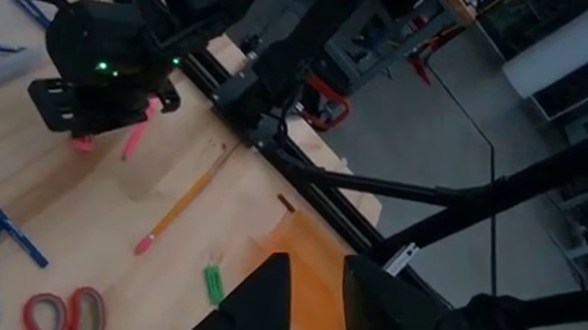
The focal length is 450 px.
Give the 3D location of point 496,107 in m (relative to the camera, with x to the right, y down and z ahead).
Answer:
(2.593, -0.726, 5.816)

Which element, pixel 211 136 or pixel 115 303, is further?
pixel 211 136

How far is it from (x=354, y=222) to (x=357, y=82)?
189.5 centimetres

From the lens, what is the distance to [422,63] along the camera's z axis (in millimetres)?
4834

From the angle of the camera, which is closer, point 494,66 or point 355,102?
point 355,102

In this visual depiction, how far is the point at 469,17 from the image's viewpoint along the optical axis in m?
2.11

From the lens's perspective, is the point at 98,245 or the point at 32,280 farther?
the point at 98,245

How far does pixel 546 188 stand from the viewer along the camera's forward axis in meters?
0.65

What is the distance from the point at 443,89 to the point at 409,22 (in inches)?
89.60

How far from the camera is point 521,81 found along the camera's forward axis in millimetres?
6080

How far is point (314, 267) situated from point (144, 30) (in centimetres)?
45.6

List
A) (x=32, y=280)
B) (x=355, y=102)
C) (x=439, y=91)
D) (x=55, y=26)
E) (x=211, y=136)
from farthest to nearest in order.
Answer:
(x=439, y=91) → (x=355, y=102) → (x=211, y=136) → (x=32, y=280) → (x=55, y=26)

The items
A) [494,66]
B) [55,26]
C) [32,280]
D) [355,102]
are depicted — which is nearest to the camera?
[55,26]

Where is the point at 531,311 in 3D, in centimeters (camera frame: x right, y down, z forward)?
(44.2, 27.4, 81.7)

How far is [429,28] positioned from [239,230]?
197.2cm

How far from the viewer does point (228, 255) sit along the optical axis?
2.071 ft

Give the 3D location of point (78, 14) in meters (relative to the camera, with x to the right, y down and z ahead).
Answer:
(-0.181, -0.126, 0.375)

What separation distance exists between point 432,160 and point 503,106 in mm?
2850

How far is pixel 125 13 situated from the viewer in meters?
0.40

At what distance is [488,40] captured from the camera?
6.29 m

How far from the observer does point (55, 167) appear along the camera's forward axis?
517 millimetres

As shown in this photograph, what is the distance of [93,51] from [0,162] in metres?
0.20

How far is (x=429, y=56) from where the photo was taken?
5.11 meters
